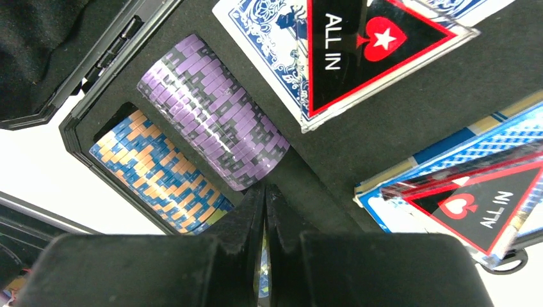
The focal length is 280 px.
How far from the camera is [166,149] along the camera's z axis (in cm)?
14.6

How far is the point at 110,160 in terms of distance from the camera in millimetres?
139

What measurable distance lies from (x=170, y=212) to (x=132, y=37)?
3.52 inches

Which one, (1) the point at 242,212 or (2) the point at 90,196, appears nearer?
(1) the point at 242,212

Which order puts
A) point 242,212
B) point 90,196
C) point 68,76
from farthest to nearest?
point 90,196 > point 68,76 > point 242,212

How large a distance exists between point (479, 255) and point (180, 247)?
0.160 meters

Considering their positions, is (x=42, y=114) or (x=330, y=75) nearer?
(x=330, y=75)

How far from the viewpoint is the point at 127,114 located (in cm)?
14.9

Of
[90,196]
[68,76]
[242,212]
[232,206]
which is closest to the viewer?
[242,212]

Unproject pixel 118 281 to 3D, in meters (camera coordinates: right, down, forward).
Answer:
(-0.016, 0.014, 0.030)

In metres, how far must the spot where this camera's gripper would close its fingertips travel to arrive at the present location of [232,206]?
0.026

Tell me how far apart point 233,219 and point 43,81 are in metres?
0.130

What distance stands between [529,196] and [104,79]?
0.199 m

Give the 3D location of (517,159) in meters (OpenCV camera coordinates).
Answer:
(0.101, 0.003, 0.112)

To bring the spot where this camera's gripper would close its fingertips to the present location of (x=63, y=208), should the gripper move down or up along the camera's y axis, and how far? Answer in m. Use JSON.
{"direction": "down", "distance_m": 0.035}

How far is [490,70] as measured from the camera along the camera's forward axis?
4.29 inches

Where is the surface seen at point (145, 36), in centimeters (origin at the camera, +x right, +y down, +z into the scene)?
(-5.5, -5.2, 12.3)

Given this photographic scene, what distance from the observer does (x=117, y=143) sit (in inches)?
5.34

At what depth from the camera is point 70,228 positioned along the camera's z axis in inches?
11.02

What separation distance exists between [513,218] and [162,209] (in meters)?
0.170

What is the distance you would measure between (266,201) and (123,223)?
209 mm

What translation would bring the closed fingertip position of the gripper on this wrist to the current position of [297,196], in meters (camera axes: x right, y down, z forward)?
(0.019, 0.007, 0.009)

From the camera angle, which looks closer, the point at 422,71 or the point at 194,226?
the point at 422,71

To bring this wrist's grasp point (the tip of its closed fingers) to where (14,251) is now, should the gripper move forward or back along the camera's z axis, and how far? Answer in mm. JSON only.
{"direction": "forward", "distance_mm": 134}

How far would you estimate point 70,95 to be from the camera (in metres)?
0.141

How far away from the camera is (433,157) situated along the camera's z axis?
4.88 inches

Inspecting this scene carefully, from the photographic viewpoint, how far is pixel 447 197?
0.403 ft
